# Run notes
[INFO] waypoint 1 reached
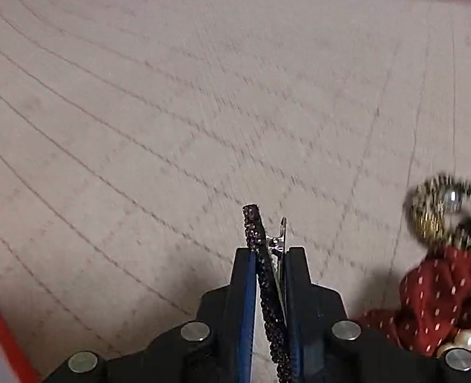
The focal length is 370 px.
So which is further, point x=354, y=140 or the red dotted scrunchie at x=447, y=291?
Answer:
point x=354, y=140
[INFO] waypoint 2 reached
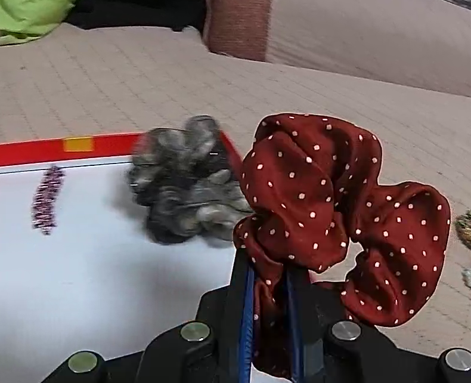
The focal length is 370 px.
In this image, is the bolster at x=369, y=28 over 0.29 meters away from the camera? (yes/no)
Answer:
Yes.
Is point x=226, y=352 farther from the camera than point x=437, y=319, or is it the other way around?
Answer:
point x=437, y=319
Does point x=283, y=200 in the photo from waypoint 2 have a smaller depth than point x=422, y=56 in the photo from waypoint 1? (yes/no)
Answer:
Yes.
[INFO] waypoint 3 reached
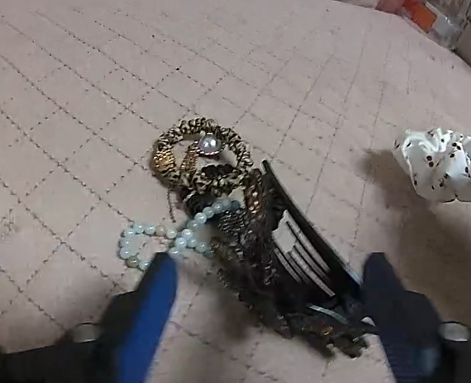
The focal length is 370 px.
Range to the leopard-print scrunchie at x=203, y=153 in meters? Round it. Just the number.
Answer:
0.23
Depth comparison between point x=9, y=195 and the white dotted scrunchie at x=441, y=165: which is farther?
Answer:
white dotted scrunchie at x=441, y=165
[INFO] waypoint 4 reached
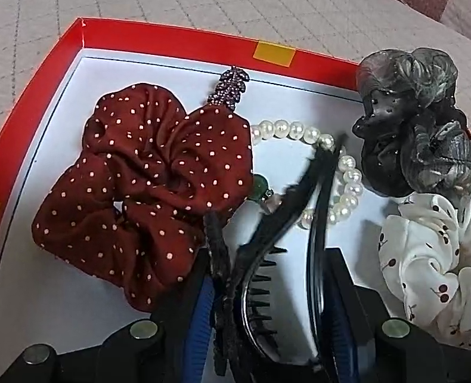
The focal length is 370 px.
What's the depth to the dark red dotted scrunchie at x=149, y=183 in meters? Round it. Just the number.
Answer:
0.13
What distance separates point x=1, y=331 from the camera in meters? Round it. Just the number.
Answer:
0.11
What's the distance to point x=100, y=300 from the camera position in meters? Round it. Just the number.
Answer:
0.13
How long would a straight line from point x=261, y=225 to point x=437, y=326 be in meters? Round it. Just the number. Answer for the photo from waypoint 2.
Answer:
0.21
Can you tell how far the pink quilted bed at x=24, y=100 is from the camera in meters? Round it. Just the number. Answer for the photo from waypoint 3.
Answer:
0.22
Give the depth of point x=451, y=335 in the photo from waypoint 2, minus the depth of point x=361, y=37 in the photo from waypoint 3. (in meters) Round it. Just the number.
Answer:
-0.23
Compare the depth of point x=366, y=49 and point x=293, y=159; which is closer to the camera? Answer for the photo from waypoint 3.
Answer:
point x=293, y=159
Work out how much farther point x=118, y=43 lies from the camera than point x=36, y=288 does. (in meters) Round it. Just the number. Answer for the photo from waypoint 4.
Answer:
0.08
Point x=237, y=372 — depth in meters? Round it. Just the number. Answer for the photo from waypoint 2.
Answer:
0.07
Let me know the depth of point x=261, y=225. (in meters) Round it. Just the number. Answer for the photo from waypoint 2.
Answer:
0.11
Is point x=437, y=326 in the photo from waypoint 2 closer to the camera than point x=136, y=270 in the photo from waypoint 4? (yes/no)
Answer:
No.
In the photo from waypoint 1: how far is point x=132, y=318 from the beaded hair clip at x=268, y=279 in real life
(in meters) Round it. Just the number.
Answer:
0.08
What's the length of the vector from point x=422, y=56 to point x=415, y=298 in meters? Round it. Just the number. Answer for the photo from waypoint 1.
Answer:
0.30
